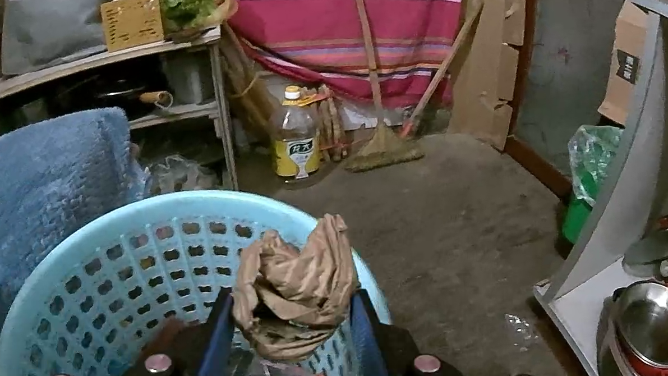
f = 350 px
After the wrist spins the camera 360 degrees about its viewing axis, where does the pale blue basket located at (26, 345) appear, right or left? left
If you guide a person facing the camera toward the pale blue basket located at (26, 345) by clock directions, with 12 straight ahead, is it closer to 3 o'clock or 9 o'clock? 3 o'clock
